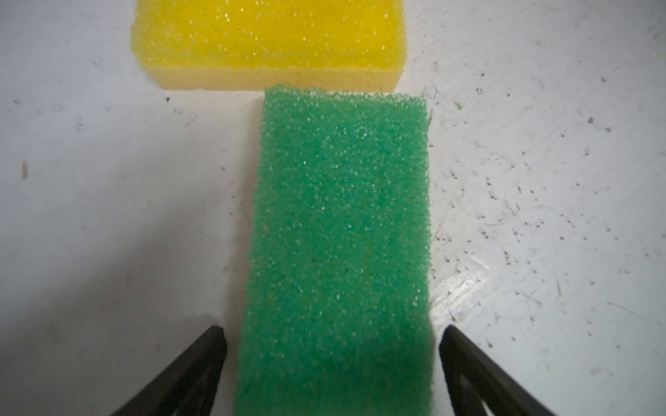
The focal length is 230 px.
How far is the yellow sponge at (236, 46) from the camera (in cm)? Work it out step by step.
Actual size ≈ 11.3 cm
Endpoints: (130, 46), (406, 46)
Size in the image = 406 − 130 = 276 px
Depth = focal length × actual size / size in the image = 230 × 11.3 / 276 = 9.4 cm
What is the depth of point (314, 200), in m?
0.087
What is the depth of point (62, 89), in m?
0.109
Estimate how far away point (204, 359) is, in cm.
8.0
